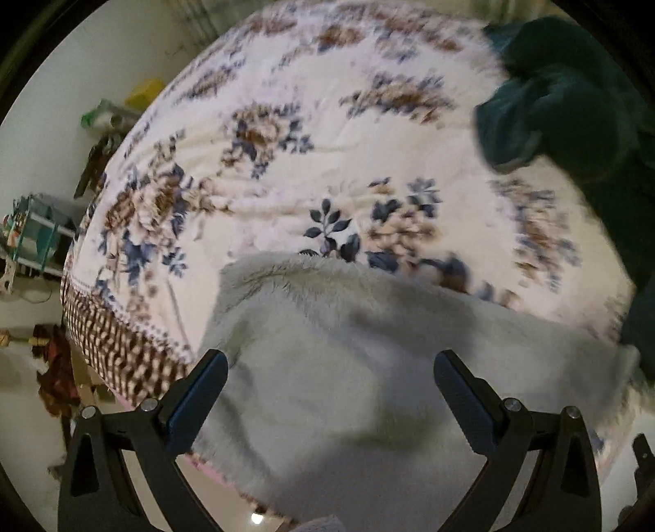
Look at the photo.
Query: What's the 3D distance the spot at pixel (324, 105) to the spot at pixel (195, 289)? Round it.
Result: roughly 41 centimetres
Query: Depth-wise, which is further back, the spot at pixel (194, 149) or the spot at pixel (520, 131)?
Result: the spot at pixel (194, 149)
Query: Is the spot at pixel (168, 302) less than 20 centimetres from the camera?
Result: no
Query: Need depth of the spot at pixel (195, 289) from the camera. Round it.
Result: roughly 36 centimetres
Query: So how far is the spot at pixel (514, 143) from the spot at pixel (520, 131)? Round it.
Result: roughly 3 centimetres
Query: Of the spot at pixel (324, 105) and the spot at pixel (514, 143), which is a longer way from the camera?
Result: the spot at pixel (324, 105)
